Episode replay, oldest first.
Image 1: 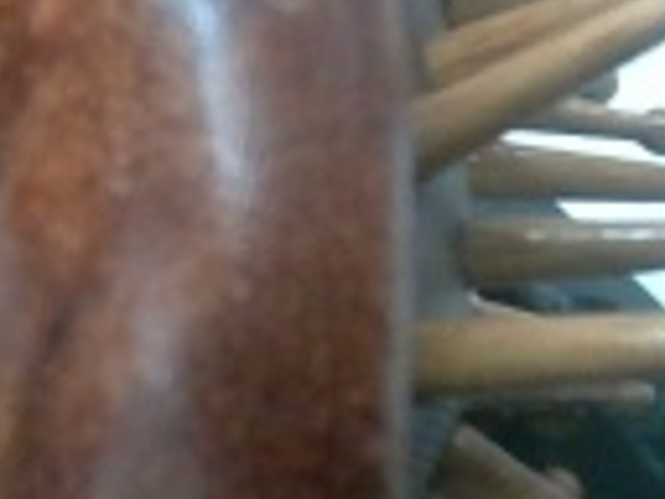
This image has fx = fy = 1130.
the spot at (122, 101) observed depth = 2.1 inches
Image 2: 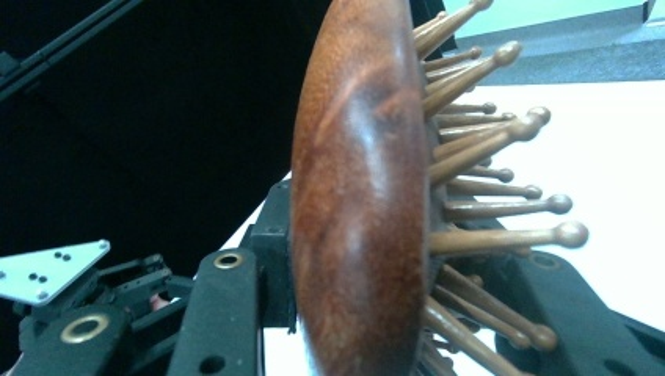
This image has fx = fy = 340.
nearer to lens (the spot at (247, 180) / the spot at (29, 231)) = The spot at (29, 231)
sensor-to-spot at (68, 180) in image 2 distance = 38.3 inches
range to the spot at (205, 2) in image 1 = 2.1 inches
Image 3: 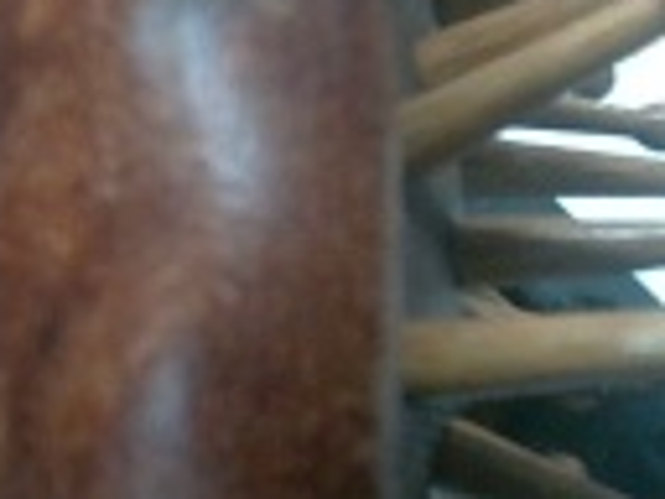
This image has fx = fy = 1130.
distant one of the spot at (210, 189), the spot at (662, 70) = The spot at (662, 70)
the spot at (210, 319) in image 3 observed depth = 2.1 inches
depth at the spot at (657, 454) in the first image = 3.3 inches
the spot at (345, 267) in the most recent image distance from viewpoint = 2.2 inches
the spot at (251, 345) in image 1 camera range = 2.1 inches
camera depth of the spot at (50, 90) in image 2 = 35.0 inches
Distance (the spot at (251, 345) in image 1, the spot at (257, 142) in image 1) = 0.4 inches
